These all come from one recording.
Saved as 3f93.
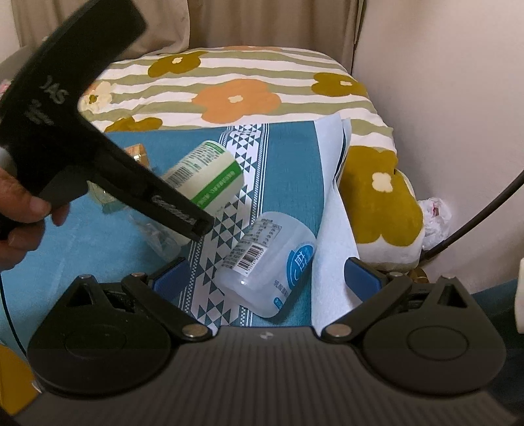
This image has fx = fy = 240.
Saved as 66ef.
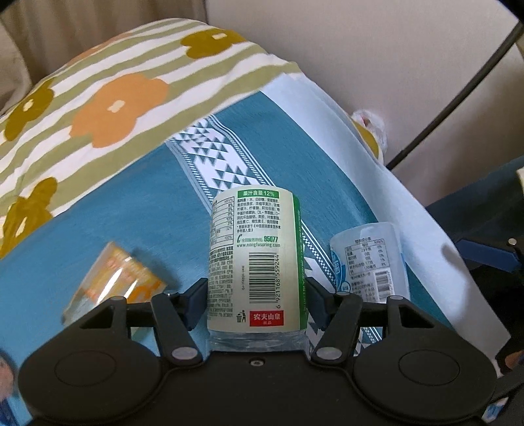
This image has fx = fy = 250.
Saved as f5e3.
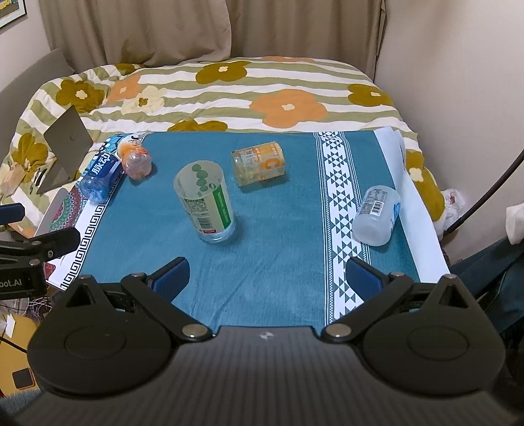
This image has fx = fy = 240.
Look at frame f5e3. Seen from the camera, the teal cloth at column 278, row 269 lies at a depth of 32.3 centimetres.
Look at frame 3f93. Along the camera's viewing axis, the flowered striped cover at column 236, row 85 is 78.6 centimetres out.
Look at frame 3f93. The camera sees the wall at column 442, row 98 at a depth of 52.7 centimetres.
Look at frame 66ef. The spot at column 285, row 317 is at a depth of 11.8 centimetres.
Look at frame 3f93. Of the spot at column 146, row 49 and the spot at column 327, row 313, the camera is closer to the spot at column 327, row 313.
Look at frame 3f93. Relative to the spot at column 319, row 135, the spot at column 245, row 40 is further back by 79.2 centimetres.
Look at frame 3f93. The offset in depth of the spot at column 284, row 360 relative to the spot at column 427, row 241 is -49.1 centimetres.
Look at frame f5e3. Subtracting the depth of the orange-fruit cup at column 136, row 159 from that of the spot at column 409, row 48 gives 43.3 centimetres.
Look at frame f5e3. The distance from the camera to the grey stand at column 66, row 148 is 64.6 centimetres.
